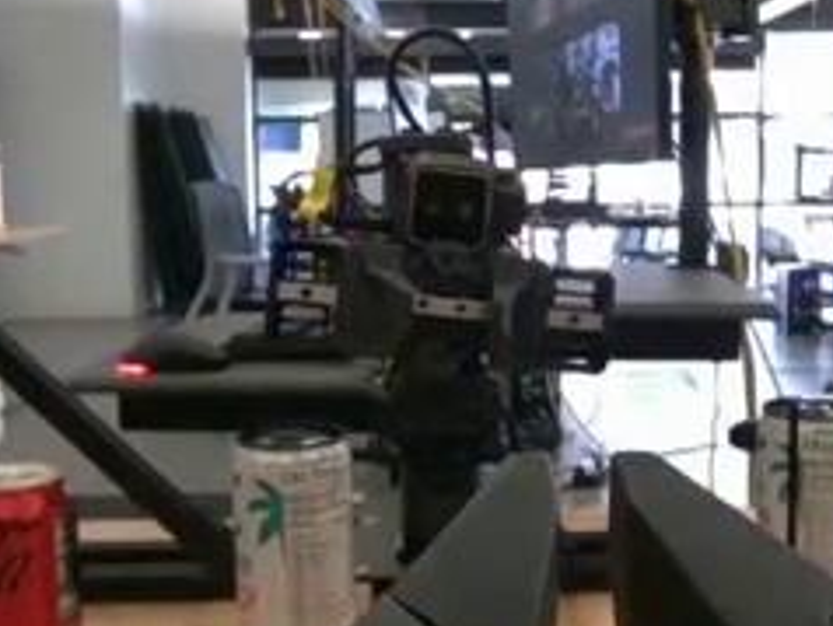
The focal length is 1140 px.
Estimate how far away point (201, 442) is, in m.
1.225
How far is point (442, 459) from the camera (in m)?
0.766
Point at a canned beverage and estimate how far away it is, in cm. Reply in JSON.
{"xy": [15, 592], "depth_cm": 57.9}
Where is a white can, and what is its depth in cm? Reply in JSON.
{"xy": [288, 487], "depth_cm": 53.4}
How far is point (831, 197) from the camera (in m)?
5.063
